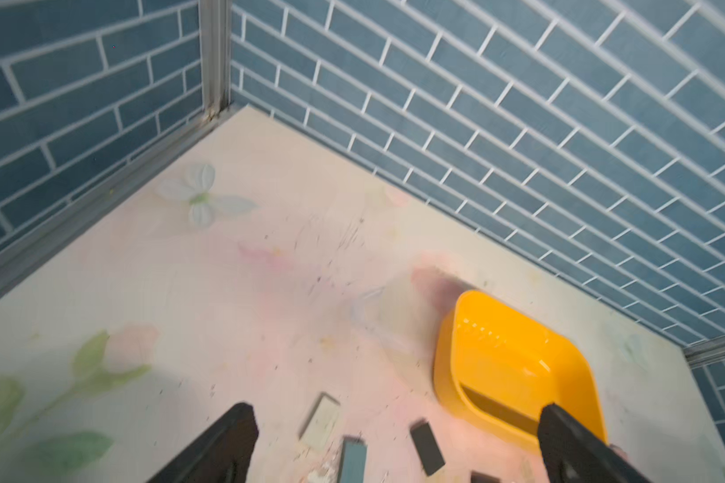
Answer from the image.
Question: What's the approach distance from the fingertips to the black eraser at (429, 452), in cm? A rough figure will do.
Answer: 13 cm

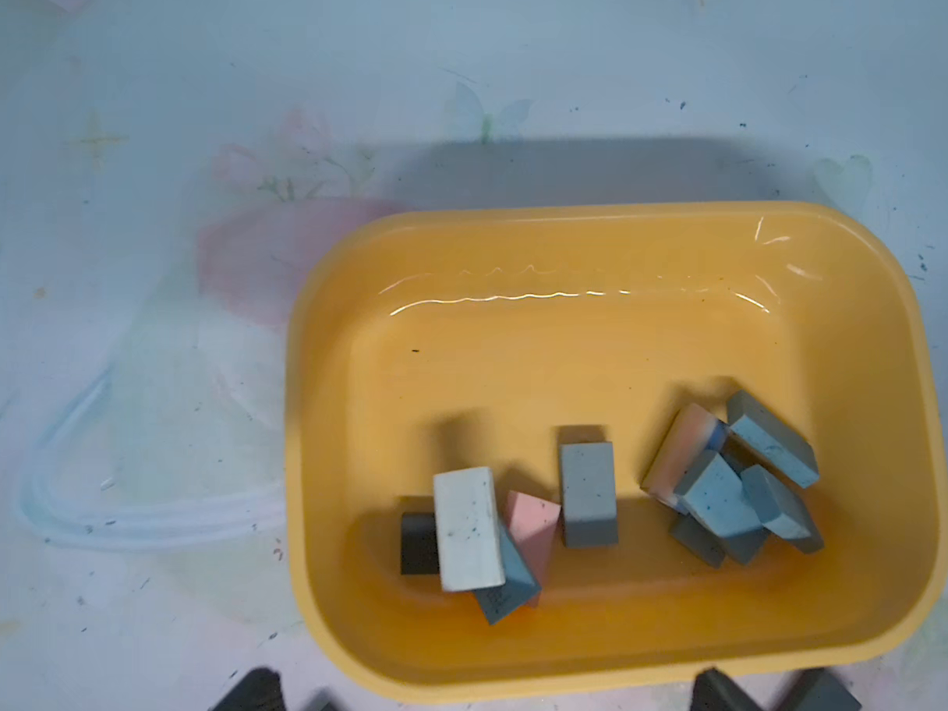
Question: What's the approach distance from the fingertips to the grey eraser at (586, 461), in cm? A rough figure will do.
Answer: 13 cm

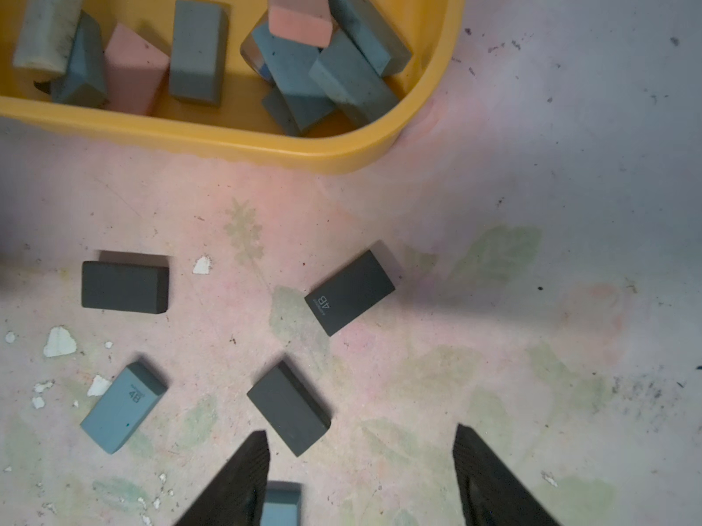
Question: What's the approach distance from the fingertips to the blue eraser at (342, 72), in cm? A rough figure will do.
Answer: 9 cm

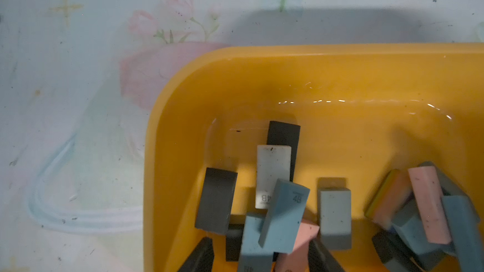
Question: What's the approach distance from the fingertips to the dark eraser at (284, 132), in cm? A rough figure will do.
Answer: 7 cm

